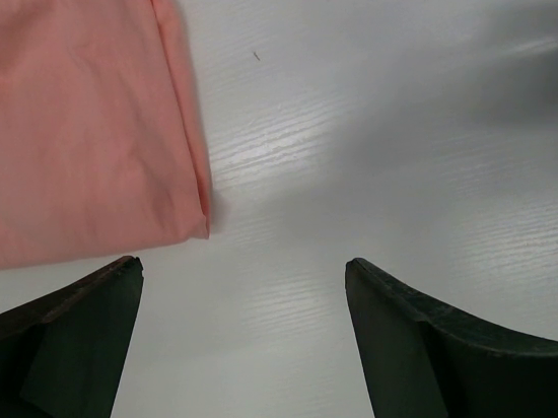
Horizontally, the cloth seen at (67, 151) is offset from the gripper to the left.
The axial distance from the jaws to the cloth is 11.2 centimeters.
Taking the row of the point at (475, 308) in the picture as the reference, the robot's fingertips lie above it.
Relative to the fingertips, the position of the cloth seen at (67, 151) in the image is higher.
